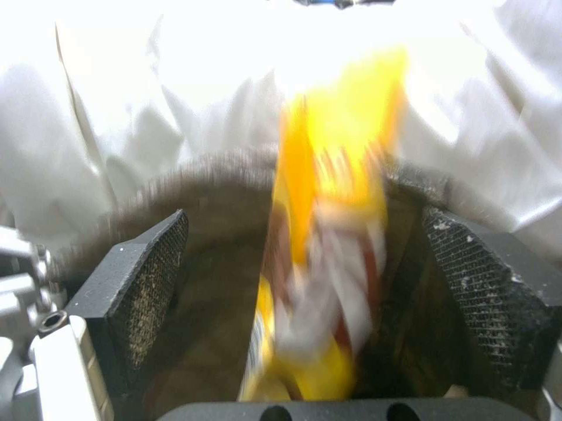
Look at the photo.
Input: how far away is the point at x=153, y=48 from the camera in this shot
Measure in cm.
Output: Approx. 31.5 centimeters
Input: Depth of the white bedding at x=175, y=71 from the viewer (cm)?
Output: Approx. 30.7 centimeters
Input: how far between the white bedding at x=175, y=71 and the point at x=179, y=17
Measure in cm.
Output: Approx. 5.0 centimeters
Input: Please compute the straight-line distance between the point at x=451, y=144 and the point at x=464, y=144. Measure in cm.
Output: Approx. 1.2 centimeters
